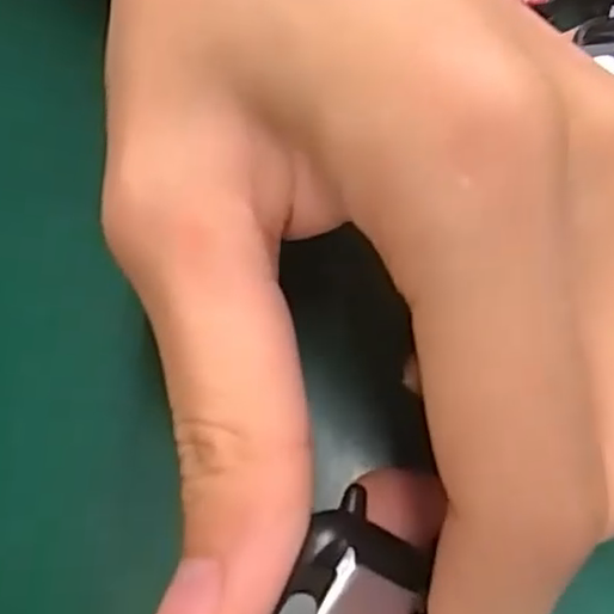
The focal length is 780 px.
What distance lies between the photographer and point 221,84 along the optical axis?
0.111 m

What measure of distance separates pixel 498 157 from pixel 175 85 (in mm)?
52

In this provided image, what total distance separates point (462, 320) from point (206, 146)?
0.152 feet

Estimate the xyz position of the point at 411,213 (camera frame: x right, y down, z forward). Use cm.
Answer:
(1.3, -1.1, 9.3)

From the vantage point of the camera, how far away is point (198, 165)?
11.3cm

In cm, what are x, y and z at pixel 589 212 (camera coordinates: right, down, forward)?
(3.8, -1.3, 10.1)

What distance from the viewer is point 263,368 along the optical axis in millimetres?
113

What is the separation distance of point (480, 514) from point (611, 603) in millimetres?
455

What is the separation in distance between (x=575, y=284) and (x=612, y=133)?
22mm

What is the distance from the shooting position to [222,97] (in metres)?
0.111

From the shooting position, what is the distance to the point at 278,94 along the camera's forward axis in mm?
106

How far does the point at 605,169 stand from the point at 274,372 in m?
0.054

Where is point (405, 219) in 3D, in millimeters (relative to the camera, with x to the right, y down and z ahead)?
(12, -11, 93)

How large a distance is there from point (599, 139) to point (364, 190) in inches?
1.30

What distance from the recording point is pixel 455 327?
92 mm

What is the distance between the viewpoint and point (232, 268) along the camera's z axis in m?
0.114

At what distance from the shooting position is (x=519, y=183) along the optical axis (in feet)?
0.291

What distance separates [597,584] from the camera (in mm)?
489
